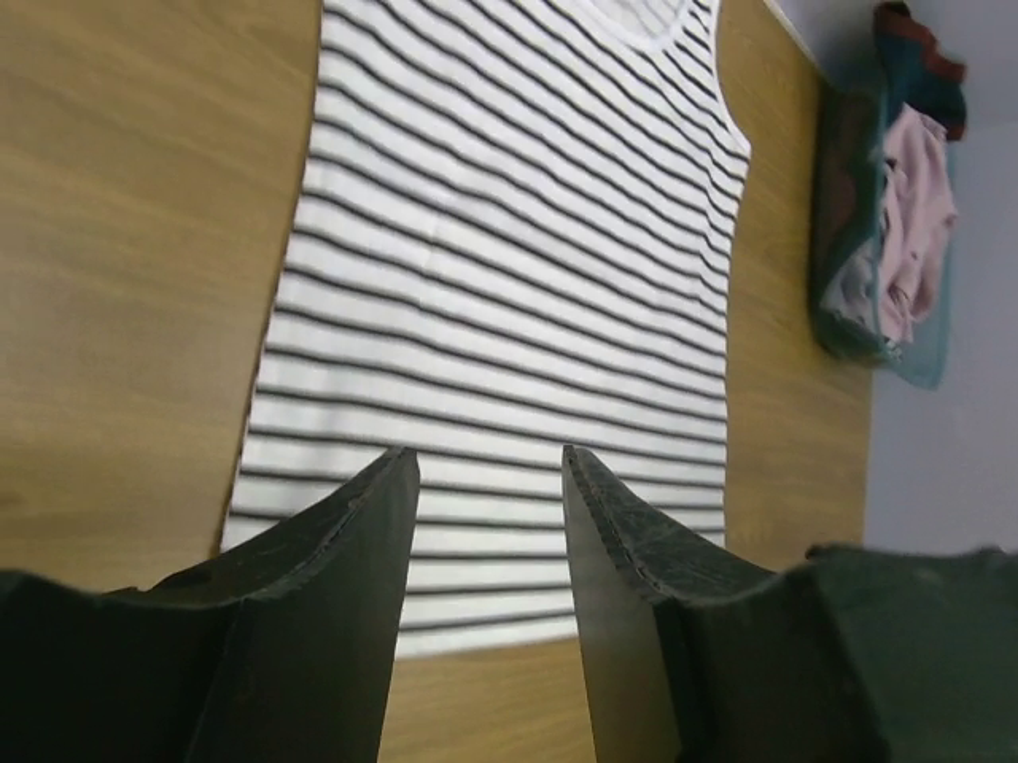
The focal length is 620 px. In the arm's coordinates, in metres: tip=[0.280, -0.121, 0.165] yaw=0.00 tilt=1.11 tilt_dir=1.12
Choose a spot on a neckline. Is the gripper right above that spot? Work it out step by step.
Neckline: pixel (606, 30)
Spot straight below the gripper: (262, 443)
Offset right in the image ≈ 0.214 m
Offset up in the image ≈ 0.264 m
Image right, in the arm's axes = (cos(yaw), sin(yaw)) = (cos(0.00), sin(0.00)) = (1.000, 0.000)
Image up, in the arm's axes = (-sin(yaw), cos(yaw)) = (0.000, 1.000)
Move = offset right × image right + offset up × image up = 0.214 × (1.000, 0.000) + 0.264 × (0.000, 1.000) = (0.214, 0.264) m
New position = tip + move = (0.280, -0.121) + (0.214, 0.264) = (0.494, 0.143) m
Distance to move = √(0.214² + 0.264²) = 0.340 m
Lined up (within 0.02 m)? 0.340 ≥ 0.02, so no
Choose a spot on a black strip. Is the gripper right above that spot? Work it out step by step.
Black strip: pixel (347, 167)
Spot straight below the gripper: (262, 443)
Offset right in the image ≈ 0.036 m
Offset up in the image ≈ 0.127 m
Image right, in the arm's axes = (cos(yaw), sin(yaw)) = (cos(0.00), sin(0.00)) = (1.000, 0.000)
Image up, in the arm's axes = (-sin(yaw), cos(yaw)) = (0.000, 1.000)
Move = offset right × image right + offset up × image up = 0.036 × (1.000, 0.000) + 0.127 × (0.000, 1.000) = (0.036, 0.127) m
New position = tip + move = (0.280, -0.121) + (0.036, 0.127) = (0.316, 0.006) m
Distance to move = √(0.036² + 0.127²) = 0.132 m
Lined up (within 0.02 m)? 0.132 ≥ 0.02, so no
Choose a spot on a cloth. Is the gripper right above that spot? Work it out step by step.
Cloth: pixel (503, 293)
Spot straight below the gripper: (262, 443)
Offset right in the image ≈ 0.133 m
Offset up in the image ≈ 0.080 m
Image right, in the arm's axes = (cos(yaw), sin(yaw)) = (cos(0.00), sin(0.00)) = (1.000, 0.000)
Image up, in the arm's axes = (-sin(yaw), cos(yaw)) = (0.000, 1.000)
Move = offset right × image right + offset up × image up = 0.133 × (1.000, 0.000) + 0.080 × (0.000, 1.000) = (0.133, 0.080) m
New position = tip + move = (0.280, -0.121) + (0.133, 0.080) = (0.413, -0.041) m
Distance to move = √(0.133² + 0.080²) = 0.155 m
Lined up (within 0.02 m)? 0.155 ≥ 0.02, so no
